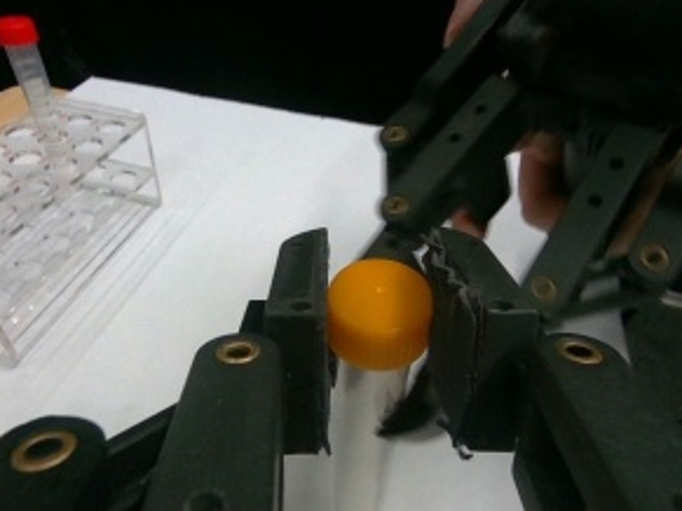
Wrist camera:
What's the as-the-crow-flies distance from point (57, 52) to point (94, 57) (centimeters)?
13.6
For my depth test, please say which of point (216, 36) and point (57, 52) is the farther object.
point (57, 52)
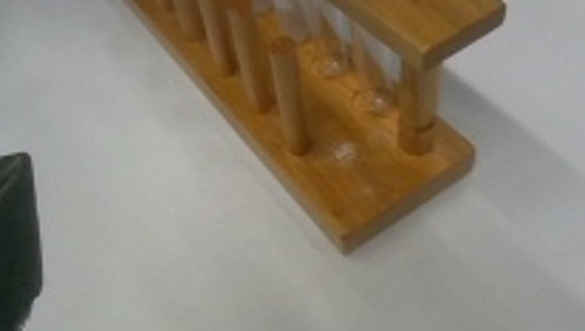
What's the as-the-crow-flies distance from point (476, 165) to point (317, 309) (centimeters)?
9.2
